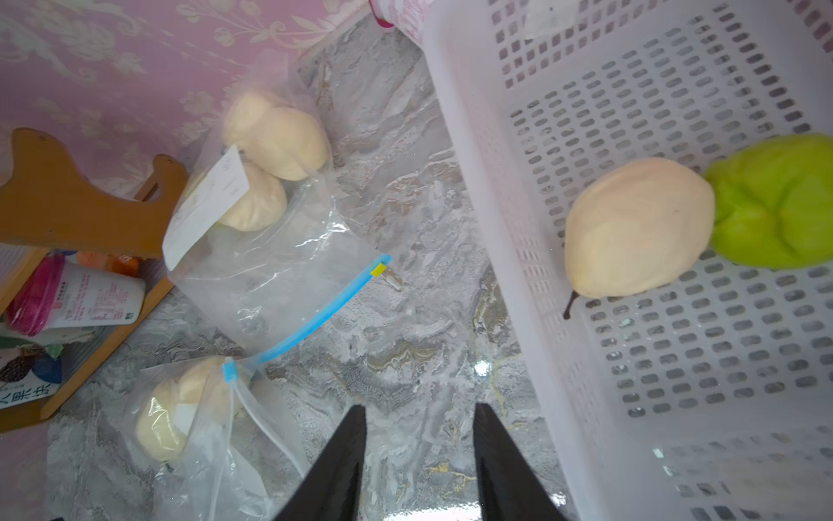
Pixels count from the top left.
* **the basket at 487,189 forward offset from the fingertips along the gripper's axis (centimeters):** 10.6
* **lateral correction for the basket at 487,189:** right
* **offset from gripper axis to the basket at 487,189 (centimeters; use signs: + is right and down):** 3.9, -4.4
